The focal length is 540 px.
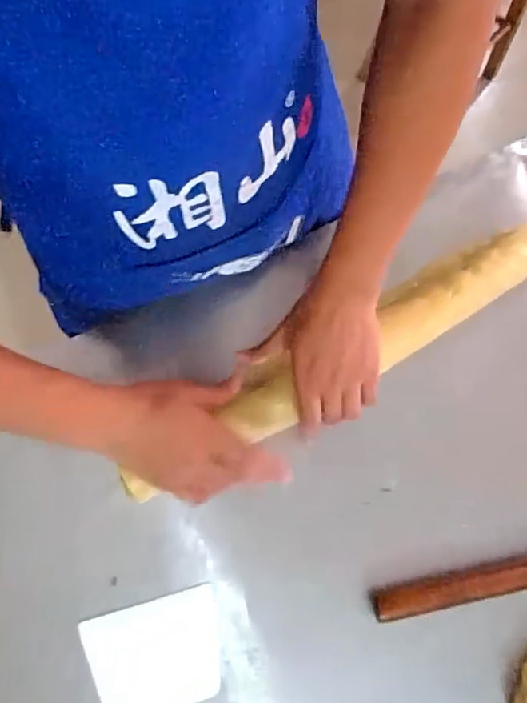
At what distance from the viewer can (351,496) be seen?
618 mm

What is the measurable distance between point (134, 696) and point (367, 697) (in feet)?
0.75

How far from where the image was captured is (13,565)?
569 mm

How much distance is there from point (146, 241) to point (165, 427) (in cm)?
17.3

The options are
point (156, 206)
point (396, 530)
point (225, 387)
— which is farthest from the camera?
point (396, 530)

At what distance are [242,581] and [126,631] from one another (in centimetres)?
12.4

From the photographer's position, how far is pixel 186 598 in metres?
0.58

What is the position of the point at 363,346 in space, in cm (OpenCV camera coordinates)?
(9.5, -0.8, 52.3)

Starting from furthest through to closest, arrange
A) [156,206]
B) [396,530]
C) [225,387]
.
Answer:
[396,530] → [225,387] → [156,206]

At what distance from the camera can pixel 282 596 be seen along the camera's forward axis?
591 mm

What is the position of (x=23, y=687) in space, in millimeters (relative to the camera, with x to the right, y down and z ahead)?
(-234, 320, 547)

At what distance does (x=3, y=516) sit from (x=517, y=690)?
544mm

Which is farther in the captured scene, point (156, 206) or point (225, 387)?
point (225, 387)

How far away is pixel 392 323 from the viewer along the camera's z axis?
63.3 cm

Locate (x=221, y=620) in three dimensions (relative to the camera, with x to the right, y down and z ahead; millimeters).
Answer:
(-45, 268, 577)

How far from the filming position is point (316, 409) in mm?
531

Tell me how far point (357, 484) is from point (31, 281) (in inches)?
52.23

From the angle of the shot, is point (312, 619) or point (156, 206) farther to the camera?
point (312, 619)

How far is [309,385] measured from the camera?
1.732 ft

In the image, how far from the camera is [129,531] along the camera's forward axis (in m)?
0.59

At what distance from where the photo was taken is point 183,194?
1.267 ft

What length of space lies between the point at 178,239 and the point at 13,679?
1.497 ft
